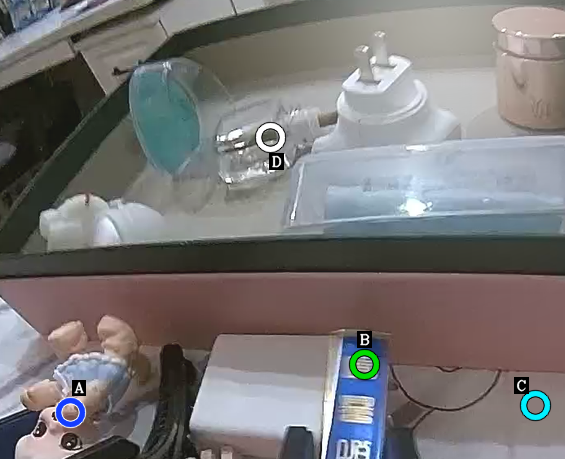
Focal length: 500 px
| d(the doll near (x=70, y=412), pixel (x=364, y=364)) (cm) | 10.0 |
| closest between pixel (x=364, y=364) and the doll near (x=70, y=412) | pixel (x=364, y=364) |
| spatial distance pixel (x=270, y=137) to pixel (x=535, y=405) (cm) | 18.1 |
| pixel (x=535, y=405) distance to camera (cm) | 13.3 |
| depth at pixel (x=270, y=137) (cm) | 25.9 |
